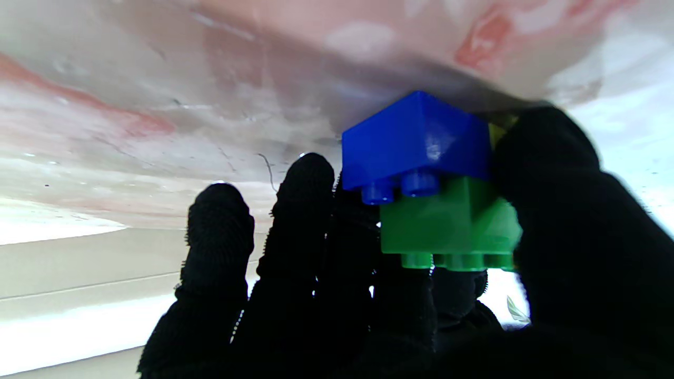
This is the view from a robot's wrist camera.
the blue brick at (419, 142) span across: 1 inch.
